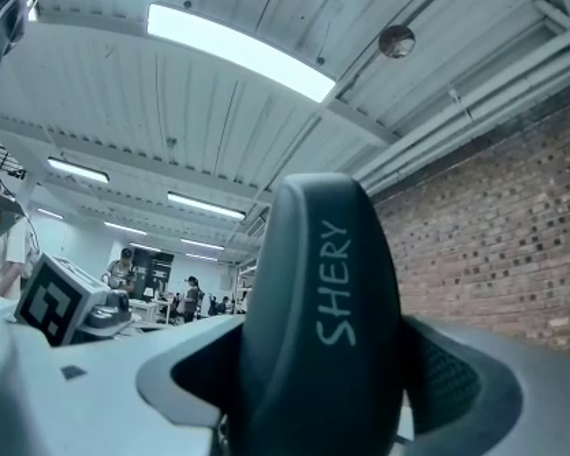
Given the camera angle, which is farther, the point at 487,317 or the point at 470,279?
the point at 470,279

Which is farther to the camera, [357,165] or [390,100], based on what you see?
[357,165]

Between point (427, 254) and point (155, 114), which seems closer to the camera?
point (427, 254)

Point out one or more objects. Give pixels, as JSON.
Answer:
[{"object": "glasses case", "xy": [315, 351]}]

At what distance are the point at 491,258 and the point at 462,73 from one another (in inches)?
54.51

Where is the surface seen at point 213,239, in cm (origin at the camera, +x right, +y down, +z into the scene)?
(-158.4, 26.4, 460.6)

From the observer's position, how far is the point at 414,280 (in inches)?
57.99

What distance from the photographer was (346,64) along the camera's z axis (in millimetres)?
1160

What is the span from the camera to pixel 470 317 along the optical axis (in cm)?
97.9

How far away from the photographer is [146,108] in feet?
5.774

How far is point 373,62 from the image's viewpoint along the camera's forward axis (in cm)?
109.4

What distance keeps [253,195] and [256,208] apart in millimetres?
634

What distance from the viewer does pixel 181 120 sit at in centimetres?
190.9

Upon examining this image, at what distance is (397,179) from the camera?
1.808 m

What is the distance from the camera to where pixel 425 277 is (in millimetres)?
1385

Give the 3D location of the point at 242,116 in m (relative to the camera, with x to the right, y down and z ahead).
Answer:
(-0.428, -1.032, 1.798)

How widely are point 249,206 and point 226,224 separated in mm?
973

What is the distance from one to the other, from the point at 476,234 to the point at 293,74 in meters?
1.604
